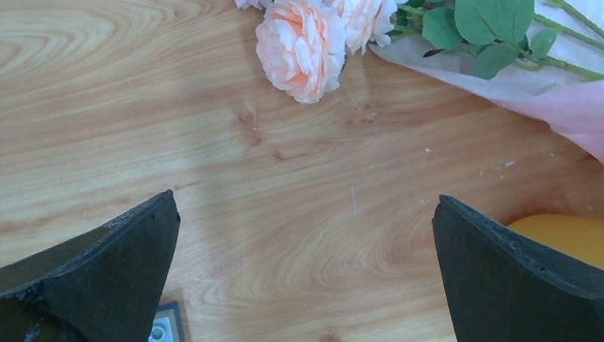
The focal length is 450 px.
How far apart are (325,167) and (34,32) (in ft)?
0.756

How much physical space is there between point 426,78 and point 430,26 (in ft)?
0.188

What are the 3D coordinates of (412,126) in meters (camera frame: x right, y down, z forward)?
(0.086, -0.035, 0.345)

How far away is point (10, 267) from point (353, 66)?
0.944 feet

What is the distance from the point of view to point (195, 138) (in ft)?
1.066

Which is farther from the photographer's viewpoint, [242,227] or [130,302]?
[242,227]

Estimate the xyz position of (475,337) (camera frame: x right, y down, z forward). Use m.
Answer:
(0.044, 0.042, 0.114)

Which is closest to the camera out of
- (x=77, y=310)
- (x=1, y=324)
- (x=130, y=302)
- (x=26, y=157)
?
(x=1, y=324)

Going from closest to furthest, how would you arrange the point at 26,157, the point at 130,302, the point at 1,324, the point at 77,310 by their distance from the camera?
1. the point at 1,324
2. the point at 77,310
3. the point at 130,302
4. the point at 26,157

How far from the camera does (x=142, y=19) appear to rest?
0.323 meters

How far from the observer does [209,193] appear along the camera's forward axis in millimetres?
325

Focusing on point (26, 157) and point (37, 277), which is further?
point (26, 157)

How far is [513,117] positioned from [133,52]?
0.298m

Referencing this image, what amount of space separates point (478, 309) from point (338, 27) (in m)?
0.210

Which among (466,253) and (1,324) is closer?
(1,324)

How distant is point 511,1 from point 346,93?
13.1 cm

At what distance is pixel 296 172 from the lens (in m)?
0.333

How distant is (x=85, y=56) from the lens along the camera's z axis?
12.49 inches

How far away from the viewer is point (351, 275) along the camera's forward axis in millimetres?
336

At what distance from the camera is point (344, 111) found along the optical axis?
0.339m

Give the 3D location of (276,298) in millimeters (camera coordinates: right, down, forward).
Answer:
(-19, 92, 329)

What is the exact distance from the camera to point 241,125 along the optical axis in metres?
0.329

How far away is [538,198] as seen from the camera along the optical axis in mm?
355
